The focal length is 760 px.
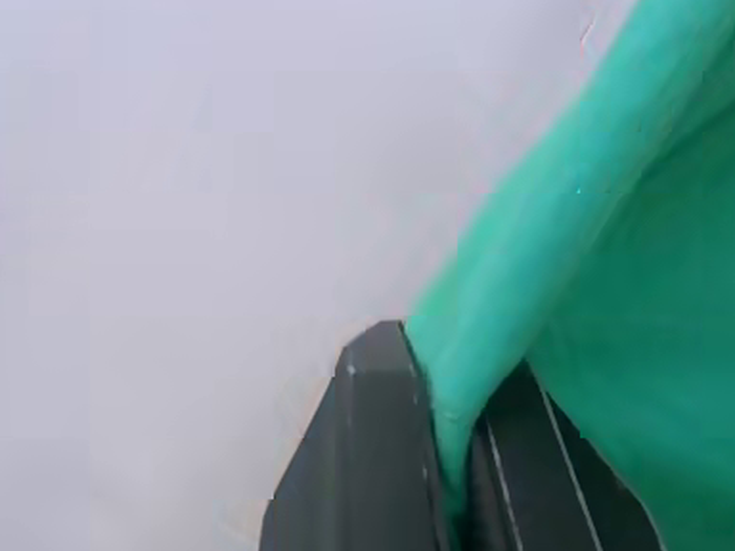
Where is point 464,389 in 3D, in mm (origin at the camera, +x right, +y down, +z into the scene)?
(9, 11, 73)

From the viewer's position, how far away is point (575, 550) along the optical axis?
6.2 centimetres

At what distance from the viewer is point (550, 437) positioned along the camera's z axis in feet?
0.23

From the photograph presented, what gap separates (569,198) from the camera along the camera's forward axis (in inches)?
2.78

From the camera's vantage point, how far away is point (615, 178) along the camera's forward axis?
0.234ft

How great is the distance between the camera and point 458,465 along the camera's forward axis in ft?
0.23

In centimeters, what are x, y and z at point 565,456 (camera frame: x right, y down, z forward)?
(1.7, 1.6, 6.7)

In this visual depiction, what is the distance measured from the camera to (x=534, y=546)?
2.41 inches

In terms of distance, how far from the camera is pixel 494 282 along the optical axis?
0.240ft

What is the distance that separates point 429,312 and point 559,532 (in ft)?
0.08

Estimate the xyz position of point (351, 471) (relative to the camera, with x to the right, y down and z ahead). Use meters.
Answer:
(-0.001, 0.017, 0.065)

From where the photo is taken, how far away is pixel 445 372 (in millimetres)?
74

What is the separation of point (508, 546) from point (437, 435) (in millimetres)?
13

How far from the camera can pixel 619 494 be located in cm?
6.6
